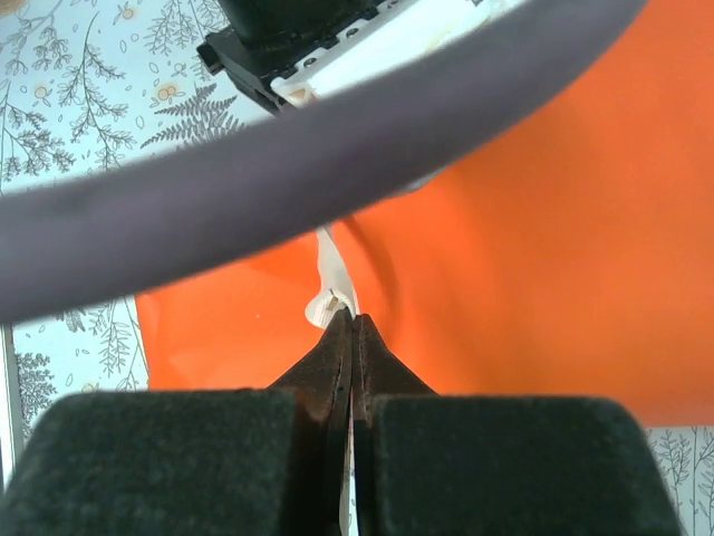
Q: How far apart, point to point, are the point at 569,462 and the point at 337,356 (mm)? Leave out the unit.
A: 74
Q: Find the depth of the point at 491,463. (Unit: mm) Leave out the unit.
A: 31
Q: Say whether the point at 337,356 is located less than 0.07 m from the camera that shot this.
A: no
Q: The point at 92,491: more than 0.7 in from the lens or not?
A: yes
